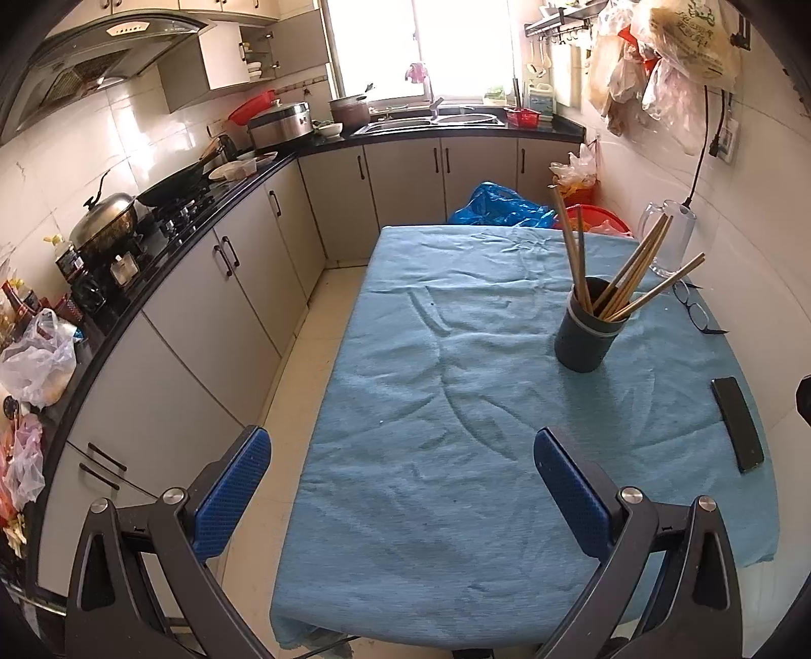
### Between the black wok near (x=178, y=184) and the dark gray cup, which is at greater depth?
The black wok, by depth.

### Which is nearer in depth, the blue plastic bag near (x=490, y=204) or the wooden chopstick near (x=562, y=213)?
The wooden chopstick, it seems.

